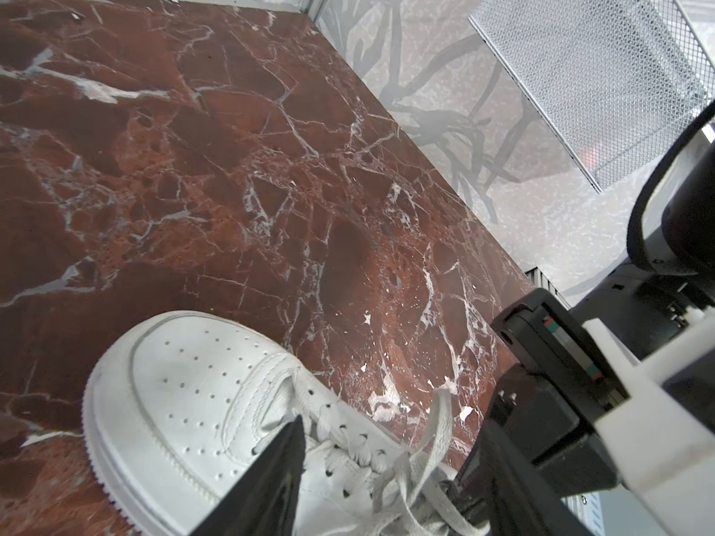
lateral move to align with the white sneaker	left 10 cm
